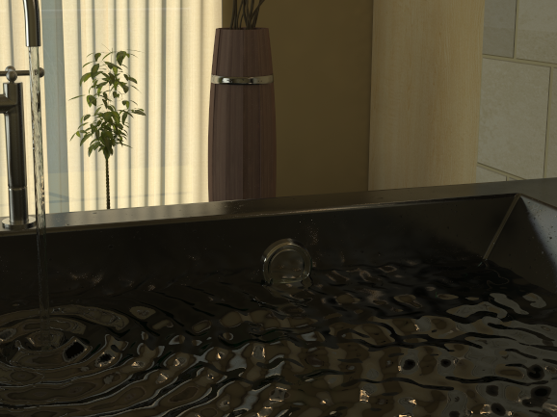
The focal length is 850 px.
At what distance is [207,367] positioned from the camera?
111 cm

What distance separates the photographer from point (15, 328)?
4.00 ft

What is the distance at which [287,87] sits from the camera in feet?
12.2

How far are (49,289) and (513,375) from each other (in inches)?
27.2

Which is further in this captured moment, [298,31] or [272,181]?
[298,31]

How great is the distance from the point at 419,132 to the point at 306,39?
0.66 metres

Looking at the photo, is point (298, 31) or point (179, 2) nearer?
point (179, 2)

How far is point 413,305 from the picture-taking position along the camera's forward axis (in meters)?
1.36

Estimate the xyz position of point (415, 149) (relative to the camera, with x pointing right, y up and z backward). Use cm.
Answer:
(55, 24, -352)

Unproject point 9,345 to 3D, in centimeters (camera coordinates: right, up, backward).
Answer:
(-37, -19, -117)

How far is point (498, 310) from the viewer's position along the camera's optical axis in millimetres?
1338

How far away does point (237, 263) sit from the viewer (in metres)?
1.43

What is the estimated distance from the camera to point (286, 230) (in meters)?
1.44

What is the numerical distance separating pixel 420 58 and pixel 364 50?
1.48ft

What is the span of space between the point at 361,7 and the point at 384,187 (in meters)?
0.80

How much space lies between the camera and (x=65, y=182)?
136 inches

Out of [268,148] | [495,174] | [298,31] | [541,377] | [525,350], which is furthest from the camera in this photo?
[298,31]

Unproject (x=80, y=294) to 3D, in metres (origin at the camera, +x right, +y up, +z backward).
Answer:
(-0.31, -0.14, -1.35)

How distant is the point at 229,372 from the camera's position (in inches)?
44.0

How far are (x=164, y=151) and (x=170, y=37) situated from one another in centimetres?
48

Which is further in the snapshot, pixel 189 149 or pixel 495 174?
pixel 189 149

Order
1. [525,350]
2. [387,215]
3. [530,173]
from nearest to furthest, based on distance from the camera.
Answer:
[525,350] → [387,215] → [530,173]

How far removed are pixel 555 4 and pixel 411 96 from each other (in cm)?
142
